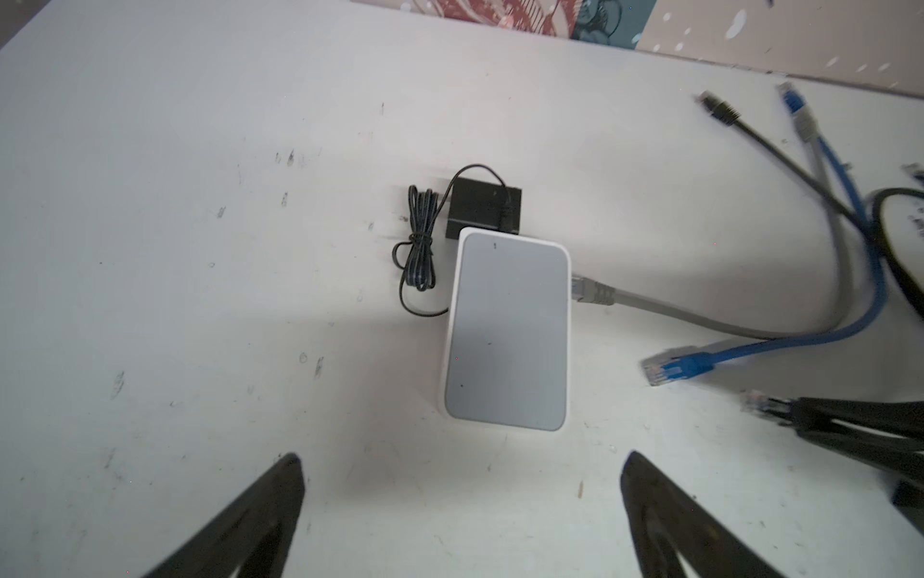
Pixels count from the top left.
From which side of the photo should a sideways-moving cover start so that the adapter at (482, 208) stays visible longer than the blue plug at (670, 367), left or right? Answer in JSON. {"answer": "right"}
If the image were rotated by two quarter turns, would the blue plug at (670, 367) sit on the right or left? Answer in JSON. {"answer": "left"}
